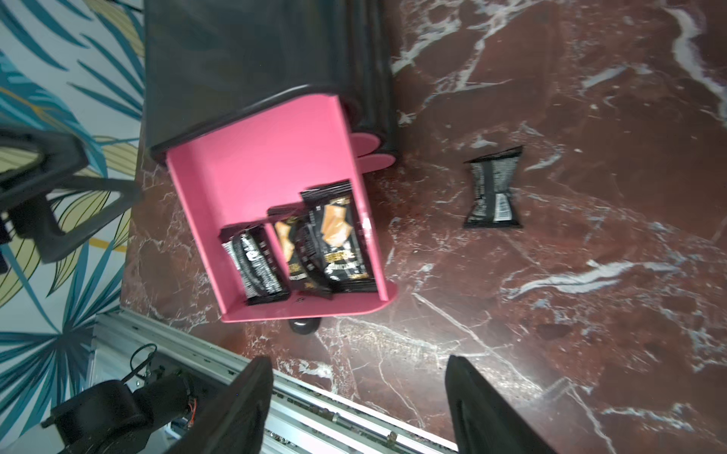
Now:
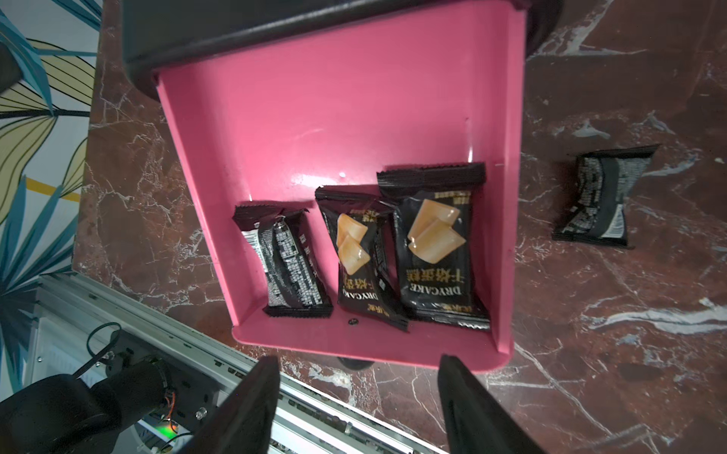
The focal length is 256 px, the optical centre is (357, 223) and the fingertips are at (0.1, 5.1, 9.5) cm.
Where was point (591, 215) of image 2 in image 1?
[481, 204]
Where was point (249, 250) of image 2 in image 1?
[233, 260]
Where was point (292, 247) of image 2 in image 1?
[254, 250]
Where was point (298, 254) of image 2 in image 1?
[259, 255]
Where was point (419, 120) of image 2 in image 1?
[319, 156]
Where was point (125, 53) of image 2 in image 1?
[146, 145]
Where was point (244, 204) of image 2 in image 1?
[226, 226]
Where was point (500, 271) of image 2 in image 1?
[367, 243]
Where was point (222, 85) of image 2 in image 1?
[207, 152]
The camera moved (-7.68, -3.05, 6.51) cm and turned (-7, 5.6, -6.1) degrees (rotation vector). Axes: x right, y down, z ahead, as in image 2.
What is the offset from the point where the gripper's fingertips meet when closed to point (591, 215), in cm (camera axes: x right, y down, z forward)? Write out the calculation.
Same point in image 1: (481, 204)
Lens distortion: small
Without the rotation = (481, 204) rotated by (7, -5.6, 6.1) degrees = (456, 185)
Shift in x = 456 - 591 = -135 px
Pixels from centre = 456 - 357 = 99 px
Depth = (focal length × move right - pixels from centre × move ahead) / shift = (256 × (-7.68) - 99 × 6.51) / (-135) = (-1966.08 - 644.49) / (-135) = -2610.57 / (-135) = 19.3 cm
Right of the camera ≈ 17.8 cm
Down from the camera ≈ -0.6 cm
From the fingertips = (right, down, depth) - fingertips = (17.8, -0.6, 19.3) - (0.1, 5.1, 9.5) = (17.7, -5.7, 9.8) cm
Would the fingertips close on that exact spot? no
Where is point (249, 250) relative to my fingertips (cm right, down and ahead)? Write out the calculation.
Same point in image 1: (233, 260)
Lens distortion: small
Without the rotation = (233, 260) rotated by (7, -5.6, 6.1) degrees = (200, 214)
Shift in x = 200 - 249 = -49 px
Pixels from centre = 200 - 357 = -157 px
Depth = (focal length × move right - pixels from centre × move ahead) / shift = (256 × (-7.68) - (-157) × 6.51) / (-49) = (-1966.08 - (-1022.07)) / (-49) = -944.01 / (-49) = 19.3 cm
Right of the camera = (x - centre x) × depth / focal length = (249 - 357) × 19.3 / 256 = -8.1 cm
Down from the camera = (y - centre y) × depth / focal length = (250 - 223) × 19.3 / 256 = 2.0 cm
From the fingertips = (right, down, depth) - fingertips = (-8.1, 2.0, 19.3) - (0.1, 5.1, 9.5) = (-8.2, -3.1, 9.8) cm
Would the fingertips close on that exact spot? no
